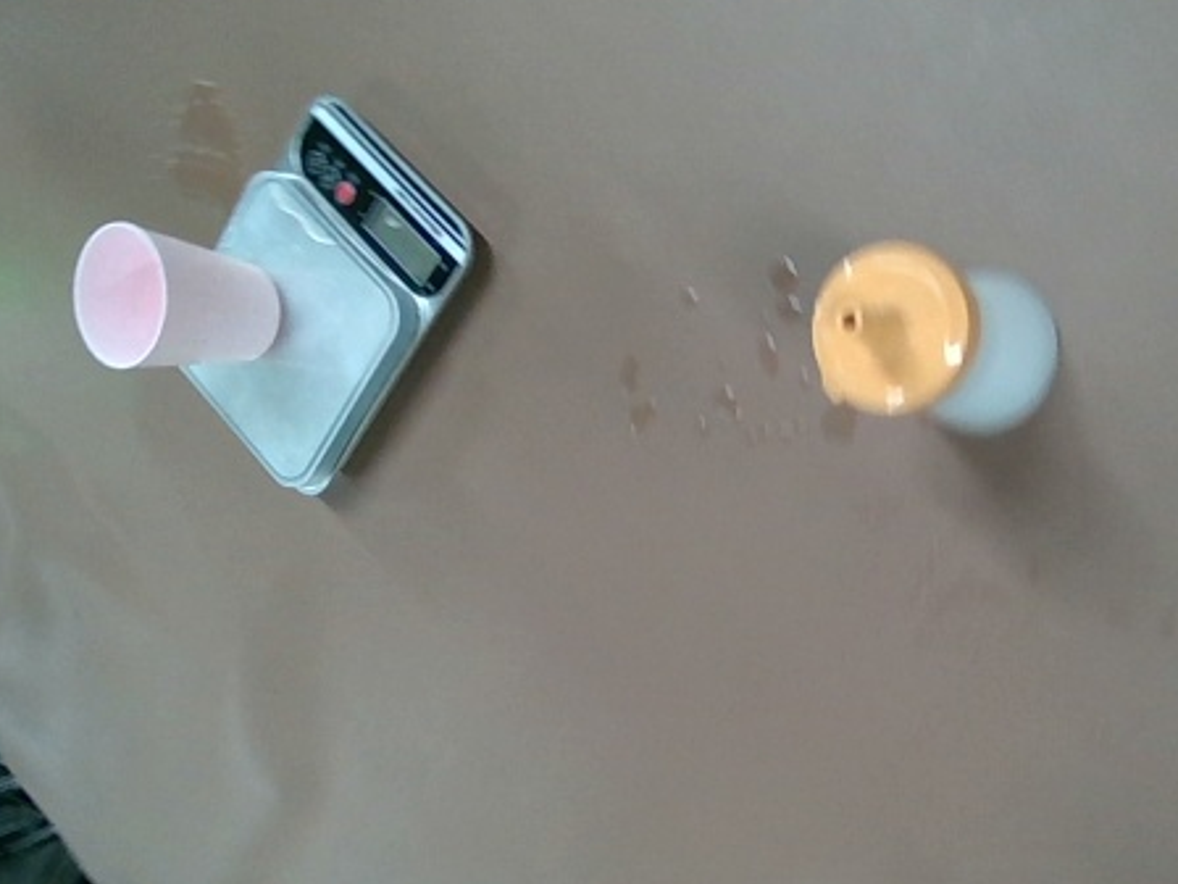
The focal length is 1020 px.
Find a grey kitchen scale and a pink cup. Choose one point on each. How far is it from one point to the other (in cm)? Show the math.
Grey kitchen scale: pixel (361, 245), depth ≈ 58.7 cm
Pink cup: pixel (156, 301), depth ≈ 52.7 cm
Difference in the image plane ≈ 9.8 cm
Depth difference = 58.7 - 52.7 = 6.0 cm
Total distance = sqrt(difference in the image plane^2 + depth difference^2) = sqrt(9.8^2 + 6.0^2) = 11.5 cm
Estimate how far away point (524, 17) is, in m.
0.55
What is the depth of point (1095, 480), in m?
0.46
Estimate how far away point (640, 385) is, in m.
0.55
